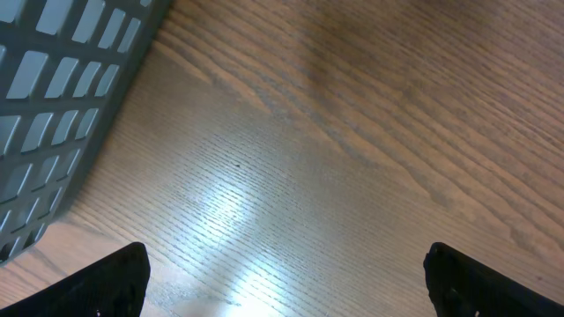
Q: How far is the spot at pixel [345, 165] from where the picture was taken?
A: 25.9cm
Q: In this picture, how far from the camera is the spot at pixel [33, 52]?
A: 13.4cm
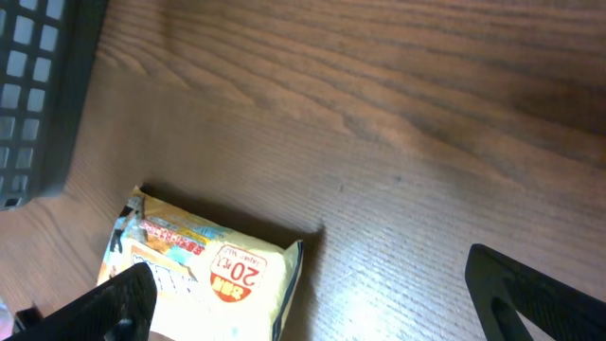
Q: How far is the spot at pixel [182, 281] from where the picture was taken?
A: 22.5cm
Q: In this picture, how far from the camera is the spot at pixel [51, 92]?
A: 36.1cm
